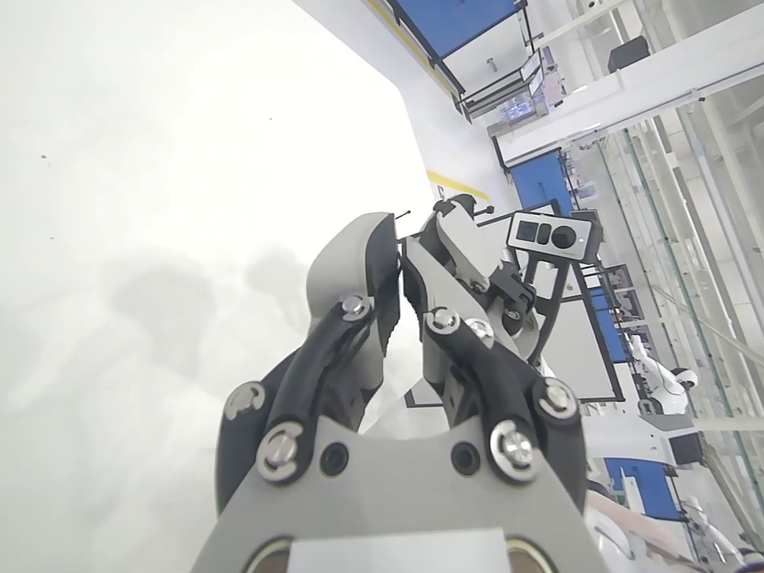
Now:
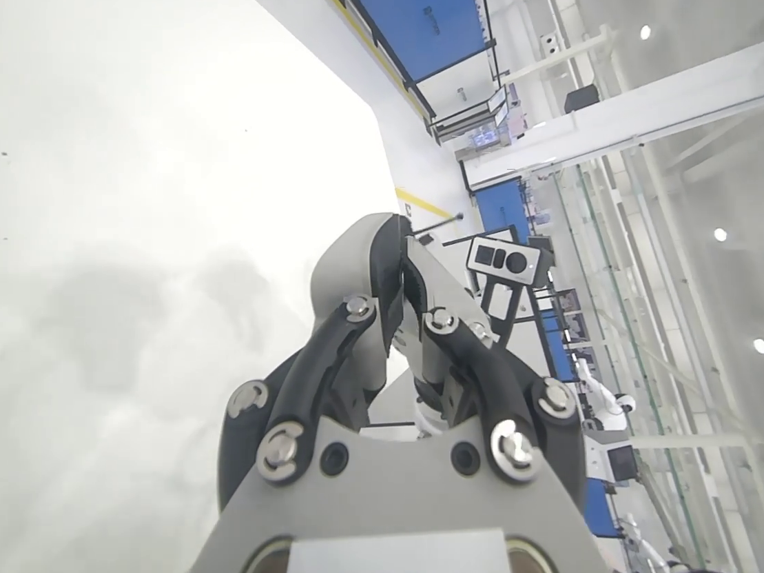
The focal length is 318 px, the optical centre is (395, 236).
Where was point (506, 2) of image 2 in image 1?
out of view
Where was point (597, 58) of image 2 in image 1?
[645, 6]
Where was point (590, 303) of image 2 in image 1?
[644, 278]
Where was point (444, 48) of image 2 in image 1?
[472, 16]
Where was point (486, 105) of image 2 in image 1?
[519, 74]
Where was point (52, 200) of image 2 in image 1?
[96, 204]
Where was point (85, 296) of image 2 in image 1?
[137, 295]
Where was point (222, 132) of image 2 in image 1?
[253, 125]
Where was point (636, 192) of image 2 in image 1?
[697, 154]
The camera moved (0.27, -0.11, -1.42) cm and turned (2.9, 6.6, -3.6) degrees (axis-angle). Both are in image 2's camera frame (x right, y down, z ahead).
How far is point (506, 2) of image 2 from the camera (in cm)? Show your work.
Same point in image 1: out of view, so can't triangulate
Depth by eye ≈ 378.7 cm
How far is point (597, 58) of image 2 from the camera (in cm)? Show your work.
Same point in image 1: (645, 6)
Lens distortion: too large to triangulate
Depth by eye ≈ 358.9 cm
